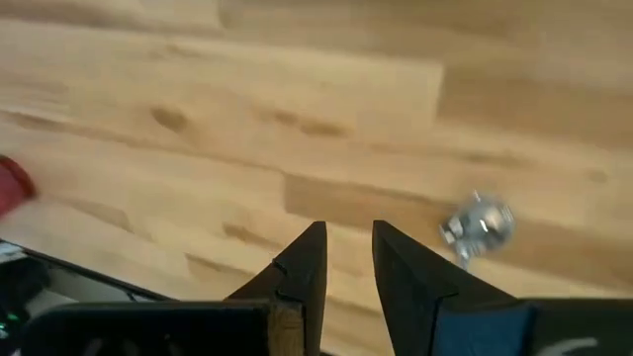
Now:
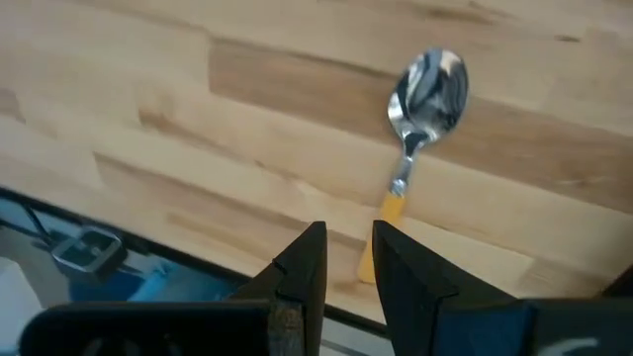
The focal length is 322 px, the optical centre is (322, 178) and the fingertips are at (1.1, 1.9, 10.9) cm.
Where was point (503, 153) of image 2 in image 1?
[552, 258]
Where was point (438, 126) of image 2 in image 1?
[489, 242]
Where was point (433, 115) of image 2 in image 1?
[484, 235]
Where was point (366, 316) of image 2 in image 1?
out of view
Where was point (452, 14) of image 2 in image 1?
[490, 158]
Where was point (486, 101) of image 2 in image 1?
[531, 222]
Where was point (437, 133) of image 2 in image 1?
[488, 247]
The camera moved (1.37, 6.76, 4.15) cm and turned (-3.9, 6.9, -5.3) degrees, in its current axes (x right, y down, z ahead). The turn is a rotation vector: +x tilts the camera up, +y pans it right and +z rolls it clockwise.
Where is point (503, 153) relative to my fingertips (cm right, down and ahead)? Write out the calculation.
Same point in image 1: (552, 258)
Lens distortion: small
Without the rotation = (552, 258) rotated by (3.9, -6.9, 5.3) degrees = (488, 248)
Shift in y = 248 - 153 = 95 px
Pixels from centre = 248 - 178 = 70 px
Depth = (focal length × move down - pixels from centre × move ahead) / shift = (322 × 6.76 - 70 × 4.15) / 95 = (2176.72 - 290.5) / 95 = 1886.22 / 95 = 19.9 cm
Right of the camera = (x - centre x) × depth / focal length = (503 - 322) × 19.9 / 322 = 11.2 cm
Down from the camera = (y - centre y) × depth / focal length = (153 - 178) × 19.9 / 322 = -1.5 cm
From the fingertips = (right, down, depth) - fingertips = (11.2, -1.5, 19.9) - (1.1, 1.9, 10.9) = (10.1, -3.4, 9.0) cm
Would the fingertips close on that exact spot? no
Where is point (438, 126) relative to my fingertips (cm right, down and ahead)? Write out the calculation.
Same point in image 1: (489, 242)
Lens distortion: small
Without the rotation = (489, 242) rotated by (3.9, -6.9, 5.3) degrees = (436, 229)
Shift in y = 229 - 126 = 103 px
Pixels from centre = 229 - 178 = 51 px
Depth = (focal length × move down - pixels from centre × move ahead) / shift = (322 × 6.76 - 51 × 4.15) / 103 = (2176.72 - 211.65) / 103 = 1965.07 / 103 = 19.1 cm
Right of the camera = (x - centre x) × depth / focal length = (438 - 322) × 19.1 / 322 = 6.9 cm
Down from the camera = (y - centre y) × depth / focal length = (126 - 178) × 19.1 / 322 = -3.1 cm
From the fingertips = (right, down, depth) - fingertips = (6.9, -3.1, 19.1) - (1.1, 1.9, 10.9) = (5.8, -5.0, 8.2) cm
Would the fingertips close on that exact spot? no
